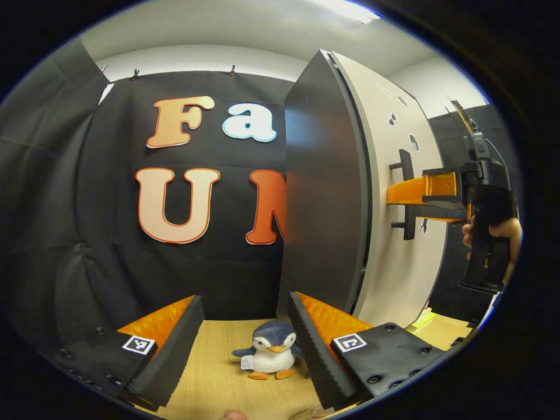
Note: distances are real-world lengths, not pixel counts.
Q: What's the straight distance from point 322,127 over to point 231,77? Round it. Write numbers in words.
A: sixty-eight centimetres
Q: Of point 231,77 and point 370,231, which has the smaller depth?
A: point 370,231
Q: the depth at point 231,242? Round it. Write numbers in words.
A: sixty-one centimetres
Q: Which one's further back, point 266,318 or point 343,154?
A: point 266,318
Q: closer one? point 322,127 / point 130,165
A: point 322,127
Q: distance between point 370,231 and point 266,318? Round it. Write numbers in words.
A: sixty-three centimetres
